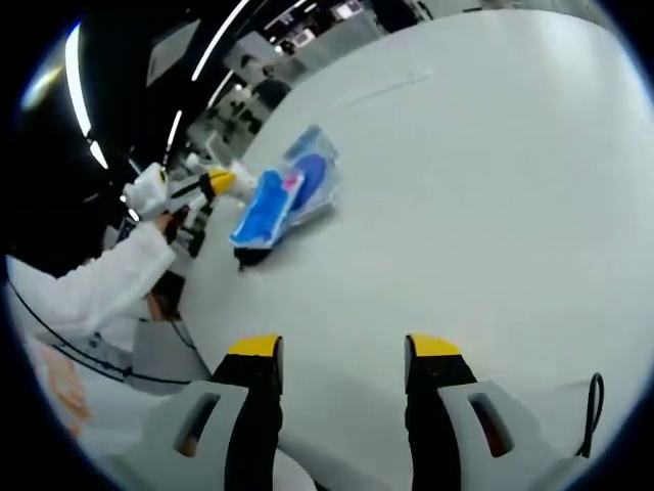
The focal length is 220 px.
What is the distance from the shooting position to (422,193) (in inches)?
7.27

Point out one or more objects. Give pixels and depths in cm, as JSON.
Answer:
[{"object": "blue bags", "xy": [281, 199], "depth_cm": 29.2}]

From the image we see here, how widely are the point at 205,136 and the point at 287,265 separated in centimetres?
506.0

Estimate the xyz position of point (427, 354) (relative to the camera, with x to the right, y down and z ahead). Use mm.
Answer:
(39, 49, 78)

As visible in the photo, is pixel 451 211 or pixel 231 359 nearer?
pixel 231 359

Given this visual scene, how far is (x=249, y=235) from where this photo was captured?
0.264 m

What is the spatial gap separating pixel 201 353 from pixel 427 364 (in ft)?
1.435

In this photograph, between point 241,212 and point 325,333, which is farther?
point 241,212

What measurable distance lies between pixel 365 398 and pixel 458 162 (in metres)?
0.220

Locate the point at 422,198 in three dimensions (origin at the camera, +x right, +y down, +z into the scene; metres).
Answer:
(0.078, -0.037, 0.183)

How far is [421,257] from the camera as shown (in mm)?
161

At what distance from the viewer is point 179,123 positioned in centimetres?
331.0

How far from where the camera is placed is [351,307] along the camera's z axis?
181 mm

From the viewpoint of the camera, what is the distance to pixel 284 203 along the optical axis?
0.924 ft

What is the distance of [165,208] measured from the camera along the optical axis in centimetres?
26.0

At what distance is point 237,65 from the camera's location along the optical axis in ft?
8.884

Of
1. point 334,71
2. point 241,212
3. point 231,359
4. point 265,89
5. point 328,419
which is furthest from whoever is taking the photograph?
point 265,89

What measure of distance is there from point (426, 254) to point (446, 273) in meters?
0.023
